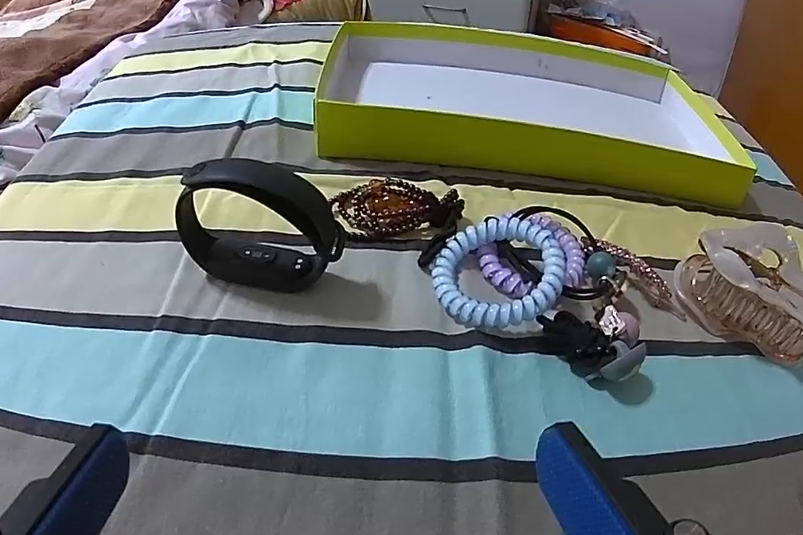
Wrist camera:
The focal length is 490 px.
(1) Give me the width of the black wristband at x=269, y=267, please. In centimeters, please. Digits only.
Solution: 6.7
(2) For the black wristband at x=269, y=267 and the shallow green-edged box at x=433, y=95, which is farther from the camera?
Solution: shallow green-edged box
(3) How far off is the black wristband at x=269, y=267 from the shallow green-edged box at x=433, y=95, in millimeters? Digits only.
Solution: 189
